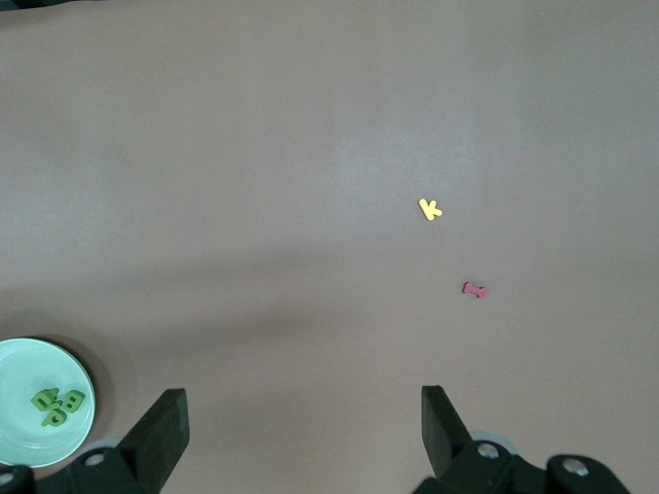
Operator: I want to know how far the surface at (531, 16) is from the camera. [inches]
Robot: About 21.7 inches.
Operator: Depth reading at the surface at (416, 98) (inches)?
Robot: About 22.1 inches.
Operator: If I drew a straight line from the surface at (417, 152) to the surface at (600, 237), how long would it be (inches)?
Robot: About 11.7 inches.
Operator: Distance of the surface at (600, 237) from the lens (inches)?
Robot: About 22.8 inches.
